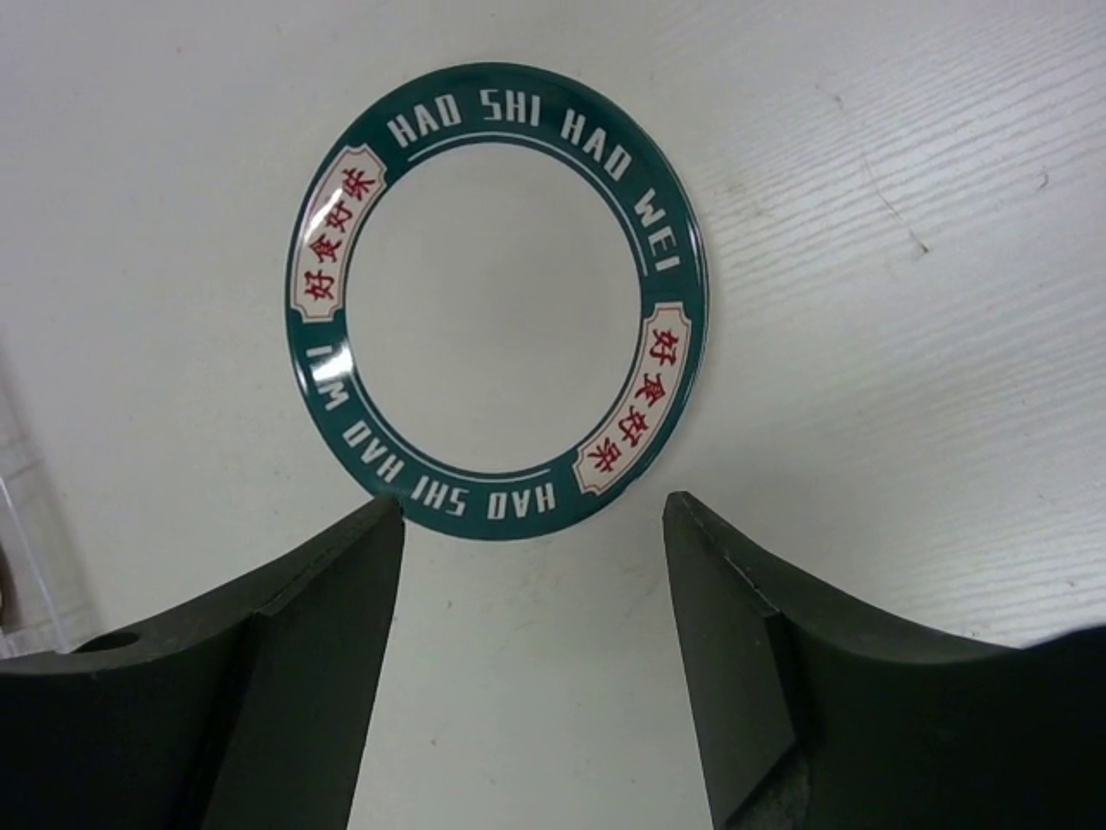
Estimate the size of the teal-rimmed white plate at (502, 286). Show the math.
True span ≈ 17.7 cm
Opposite edges: (496, 64), (496, 538)
Span in the image = 538 − 64 = 474 px
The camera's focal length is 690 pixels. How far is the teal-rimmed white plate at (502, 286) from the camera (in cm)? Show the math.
Distance from the camera = focal length × true span ÷ span in the image = 690 × 17.7 ÷ 474 = 25.8 cm
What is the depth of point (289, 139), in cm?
30.7
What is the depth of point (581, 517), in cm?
25.6
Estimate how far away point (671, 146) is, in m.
0.247
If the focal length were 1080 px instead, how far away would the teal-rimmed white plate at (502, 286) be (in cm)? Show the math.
Distance from the camera = focal length × true span ÷ span in the image = 1080 × 17.7 ÷ 474 = 40.3 cm
